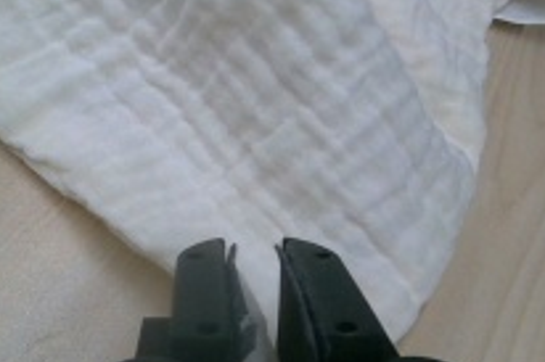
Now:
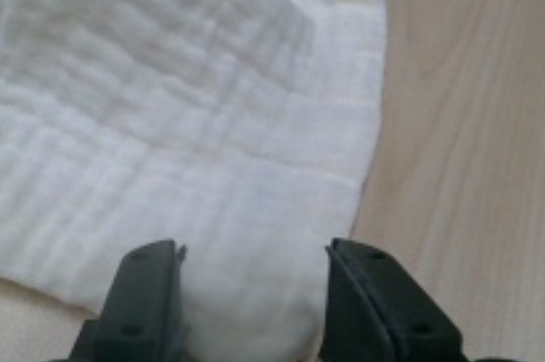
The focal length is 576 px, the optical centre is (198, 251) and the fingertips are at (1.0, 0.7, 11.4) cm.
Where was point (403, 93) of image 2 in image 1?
[521, 135]
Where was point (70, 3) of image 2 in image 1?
[238, 13]
